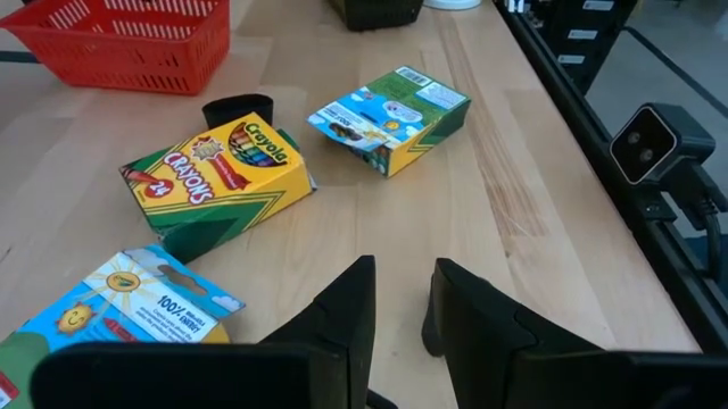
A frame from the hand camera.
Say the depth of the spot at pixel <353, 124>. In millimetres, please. 268 mm.
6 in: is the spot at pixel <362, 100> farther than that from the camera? Yes.
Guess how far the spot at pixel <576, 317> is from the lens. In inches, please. 8.2 in.
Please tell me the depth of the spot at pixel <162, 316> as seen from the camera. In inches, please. 6.5 in.
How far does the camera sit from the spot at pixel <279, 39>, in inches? 16.0 in.
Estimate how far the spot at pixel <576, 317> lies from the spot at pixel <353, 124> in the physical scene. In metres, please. 0.188 m.
